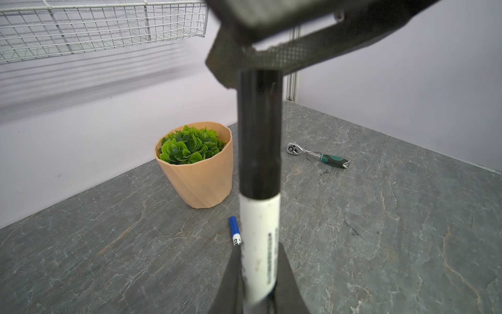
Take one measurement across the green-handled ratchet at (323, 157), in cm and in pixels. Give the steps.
Actual size ≈ 15.0 cm
Opposite edges: (287, 147), (349, 164)
Apparent size = √((349 - 287)² + (164 - 147)²) = 64 px
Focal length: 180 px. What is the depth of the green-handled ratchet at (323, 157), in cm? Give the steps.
Depth = focal length × actual size / apparent size = 180 × 15.0 / 64 = 42.2 cm
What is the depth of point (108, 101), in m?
0.41
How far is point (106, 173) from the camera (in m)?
0.45
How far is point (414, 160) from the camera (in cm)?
43.0
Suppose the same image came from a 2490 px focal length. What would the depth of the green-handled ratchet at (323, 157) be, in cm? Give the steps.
Depth = focal length × actual size / apparent size = 2490 × 15.0 / 64 = 583.6 cm
